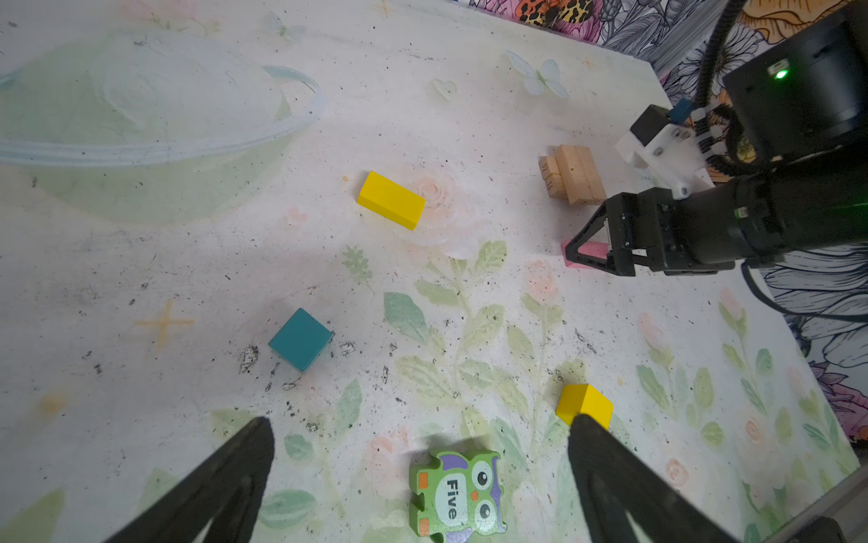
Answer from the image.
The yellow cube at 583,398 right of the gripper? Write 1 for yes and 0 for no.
1

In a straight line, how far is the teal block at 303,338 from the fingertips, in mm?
142 millimetres

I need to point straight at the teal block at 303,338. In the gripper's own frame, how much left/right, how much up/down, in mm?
left 81 millimetres, down 51 millimetres

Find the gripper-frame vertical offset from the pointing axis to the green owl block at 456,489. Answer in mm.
down 148 millimetres

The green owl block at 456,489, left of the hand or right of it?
right

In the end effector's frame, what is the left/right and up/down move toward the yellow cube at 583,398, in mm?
right 145 millimetres, down 136 millimetres

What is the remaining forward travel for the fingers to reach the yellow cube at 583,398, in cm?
12.8 centimetres

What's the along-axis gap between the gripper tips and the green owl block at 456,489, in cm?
6.6 centimetres

